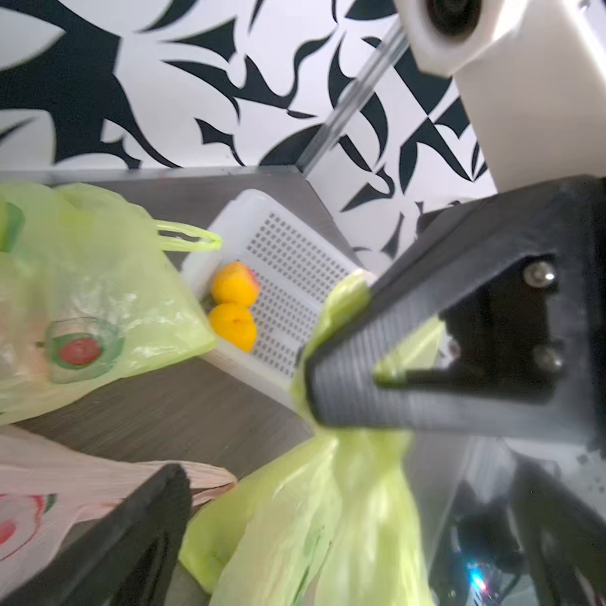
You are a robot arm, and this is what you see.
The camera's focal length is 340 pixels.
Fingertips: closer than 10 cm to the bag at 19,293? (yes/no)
No
